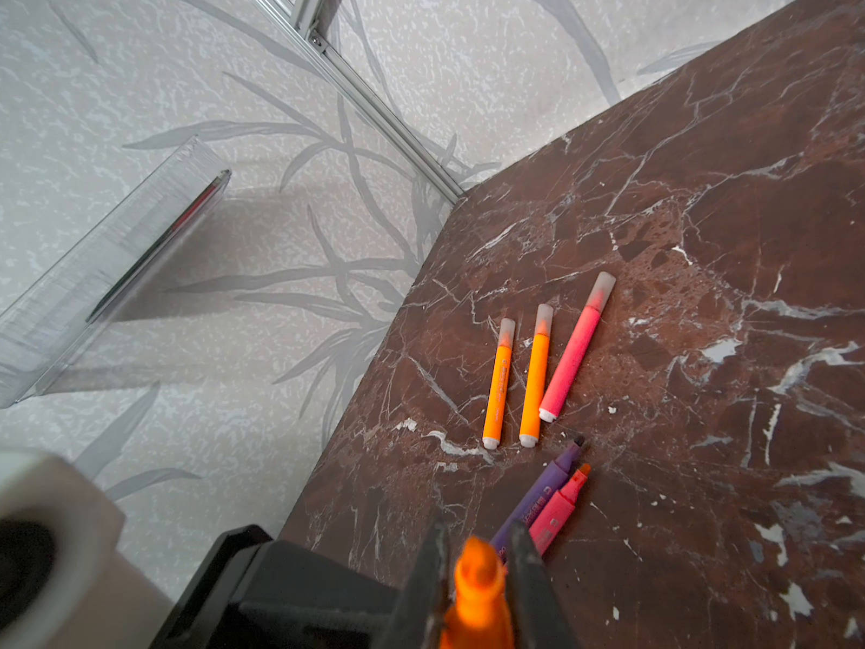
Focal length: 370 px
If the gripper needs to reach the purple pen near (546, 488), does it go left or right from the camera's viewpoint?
Right
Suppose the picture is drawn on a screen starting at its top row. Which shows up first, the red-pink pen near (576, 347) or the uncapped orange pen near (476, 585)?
The red-pink pen
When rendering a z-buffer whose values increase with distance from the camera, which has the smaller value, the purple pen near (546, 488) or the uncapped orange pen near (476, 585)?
The uncapped orange pen
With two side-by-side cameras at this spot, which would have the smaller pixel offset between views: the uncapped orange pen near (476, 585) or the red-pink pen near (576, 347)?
The red-pink pen
